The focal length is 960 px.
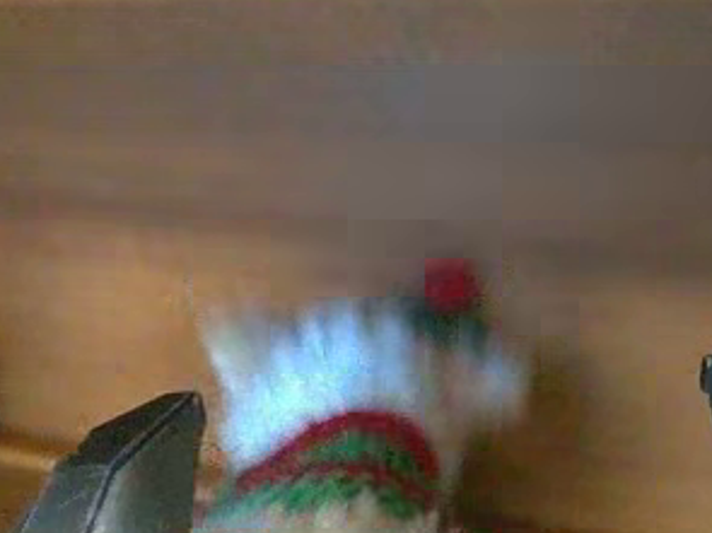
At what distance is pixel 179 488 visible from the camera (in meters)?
0.104

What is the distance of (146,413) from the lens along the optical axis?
10.8cm

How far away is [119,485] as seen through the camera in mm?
86

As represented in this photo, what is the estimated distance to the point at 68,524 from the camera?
8.1 centimetres
